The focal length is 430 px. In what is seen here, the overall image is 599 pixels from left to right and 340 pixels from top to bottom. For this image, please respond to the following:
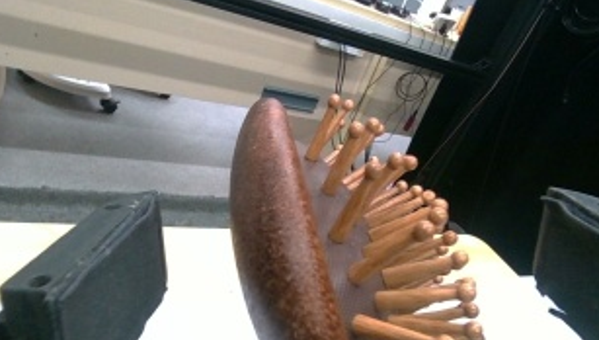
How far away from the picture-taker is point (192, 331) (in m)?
0.280

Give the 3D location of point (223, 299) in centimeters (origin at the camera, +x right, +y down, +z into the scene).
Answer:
(-5.6, 9.6, 31.2)

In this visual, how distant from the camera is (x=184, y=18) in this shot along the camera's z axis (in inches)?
47.42

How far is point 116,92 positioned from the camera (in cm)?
190.1

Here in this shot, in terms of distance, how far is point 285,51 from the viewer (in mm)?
1366

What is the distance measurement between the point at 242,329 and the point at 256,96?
1.197 meters

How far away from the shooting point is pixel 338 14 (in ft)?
4.349

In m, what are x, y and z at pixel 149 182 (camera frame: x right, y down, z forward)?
(-0.512, 0.044, 1.451)

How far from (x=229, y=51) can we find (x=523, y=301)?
3.597 feet

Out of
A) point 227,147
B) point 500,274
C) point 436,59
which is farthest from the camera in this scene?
point 227,147

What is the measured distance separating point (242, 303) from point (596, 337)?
0.873 ft

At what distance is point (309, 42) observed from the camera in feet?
4.493

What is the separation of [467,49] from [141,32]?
94.0cm

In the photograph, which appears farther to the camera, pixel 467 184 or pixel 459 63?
pixel 467 184

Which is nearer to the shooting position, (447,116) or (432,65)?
(432,65)

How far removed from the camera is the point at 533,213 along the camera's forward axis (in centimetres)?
132.5

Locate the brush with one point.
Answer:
(287, 280)

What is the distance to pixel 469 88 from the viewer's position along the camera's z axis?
1.307m
